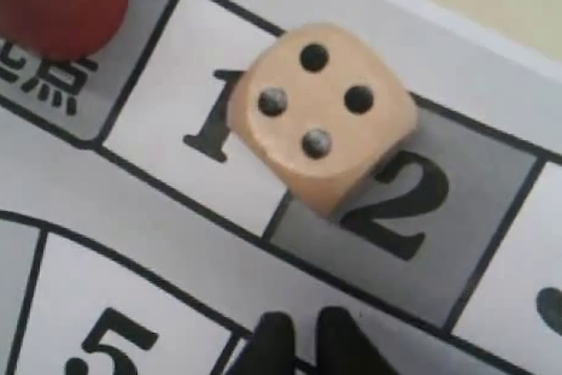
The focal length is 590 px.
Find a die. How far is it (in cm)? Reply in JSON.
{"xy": [321, 113], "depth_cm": 11.2}
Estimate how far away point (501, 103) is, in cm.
13.5
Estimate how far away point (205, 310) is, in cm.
14.2
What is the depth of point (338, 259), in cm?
13.9
